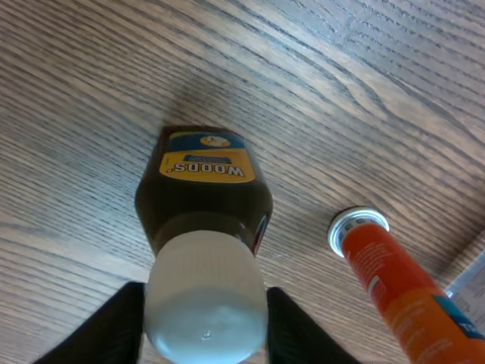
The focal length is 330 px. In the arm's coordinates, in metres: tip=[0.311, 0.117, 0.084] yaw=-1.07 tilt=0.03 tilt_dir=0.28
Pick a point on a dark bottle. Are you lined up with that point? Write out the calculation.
Dark bottle: pixel (204, 192)
Spot straight below the gripper: (200, 299)
Error right in the picture ≈ 0.001 m
Error up in the picture ≈ 0.022 m
Picture right, in the arm's axes = (cos(yaw), sin(yaw)) = (cos(-1.07), sin(-1.07)) = (0.480, -0.877)
Picture up, in the arm's axes = (-sin(yaw), cos(yaw)) = (0.877, 0.480)
Move = error right × picture right + error up × picture up = 0.001 × (0.480, -0.877) + 0.022 × (0.877, 0.480) = (0.020, 0.010) m
Goal = tip + move = (0.311, 0.117) + (0.020, 0.010) = (0.331, 0.127) m
Distance to move = √(0.020² + 0.010²) = 0.022 m
Lined up (within 0.02 m)? 0.022 ≥ 0.02, so no
